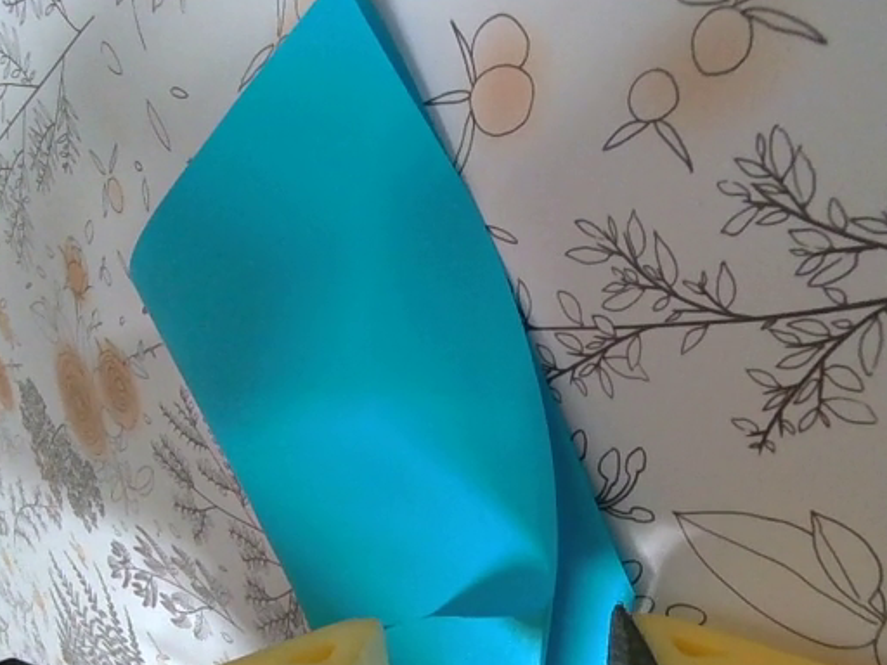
Input: My fingers vs the curled paper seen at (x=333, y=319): how far apart, left to right?
A) 1.2 in left
B) 1.2 in right
Output: A
Input: How much reach is still needed along the approach axis to get level with the curled paper?
A) 3.0 in
B) 1.9 in
Output: B
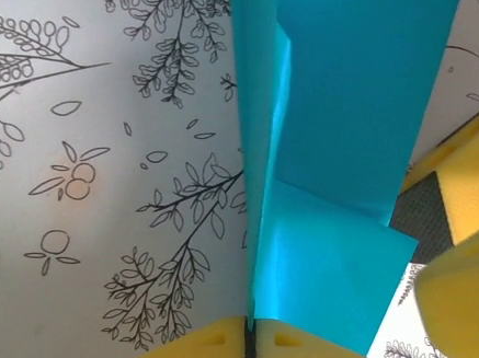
Input: My fingers vs the paper seen at (x=348, y=106): how far apart, left to right?
A) 1.1 in right
B) 1.1 in left
Output: A
Input: How much reach is still needed along the approach axis to get level with the paper seen at (x=348, y=106)?
A) 1.9 in
B) 4.1 in
Output: A
